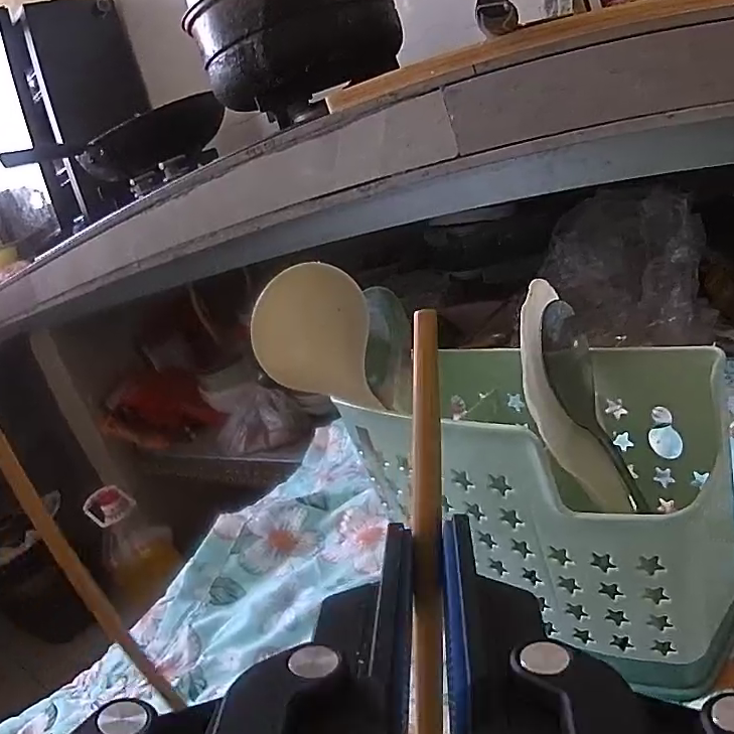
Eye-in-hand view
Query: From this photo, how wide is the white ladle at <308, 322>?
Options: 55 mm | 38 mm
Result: 55 mm
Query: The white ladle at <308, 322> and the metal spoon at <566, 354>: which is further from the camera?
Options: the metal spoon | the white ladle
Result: the white ladle
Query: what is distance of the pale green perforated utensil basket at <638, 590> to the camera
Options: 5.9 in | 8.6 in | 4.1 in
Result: 8.6 in
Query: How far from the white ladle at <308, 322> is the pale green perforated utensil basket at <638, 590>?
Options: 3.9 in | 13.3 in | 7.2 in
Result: 7.2 in
